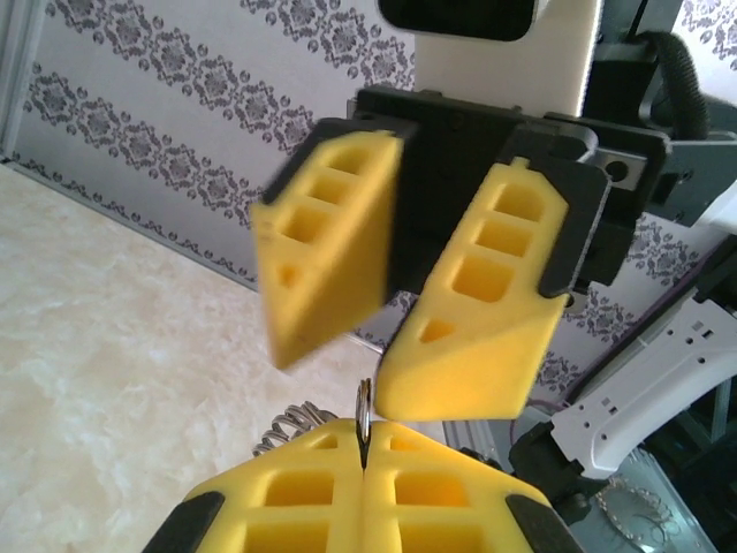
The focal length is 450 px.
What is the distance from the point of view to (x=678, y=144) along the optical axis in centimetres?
18.2

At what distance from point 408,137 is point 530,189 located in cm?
3.8

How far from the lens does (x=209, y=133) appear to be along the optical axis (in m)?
0.628

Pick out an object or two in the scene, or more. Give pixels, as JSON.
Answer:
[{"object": "keyring", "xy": [363, 406]}]

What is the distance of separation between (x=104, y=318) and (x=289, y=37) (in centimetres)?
40.2

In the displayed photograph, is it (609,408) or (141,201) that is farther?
(141,201)

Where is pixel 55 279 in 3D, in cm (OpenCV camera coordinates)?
(-31.5, -0.1, 46.4)

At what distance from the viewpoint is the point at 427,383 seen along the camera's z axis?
86 mm

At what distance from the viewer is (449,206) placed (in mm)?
145

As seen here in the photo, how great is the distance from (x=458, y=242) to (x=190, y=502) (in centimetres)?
6.9

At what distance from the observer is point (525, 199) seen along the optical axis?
10.5 cm

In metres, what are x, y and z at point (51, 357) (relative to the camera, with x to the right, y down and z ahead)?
(-0.273, 0.068, 0.395)

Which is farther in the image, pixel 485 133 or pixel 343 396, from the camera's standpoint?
pixel 343 396

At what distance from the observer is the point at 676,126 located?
191 millimetres

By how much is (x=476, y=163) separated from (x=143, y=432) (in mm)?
376

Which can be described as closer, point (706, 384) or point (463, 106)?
point (463, 106)

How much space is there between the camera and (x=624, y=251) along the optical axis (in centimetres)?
13.1

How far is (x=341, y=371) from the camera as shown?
60.8cm
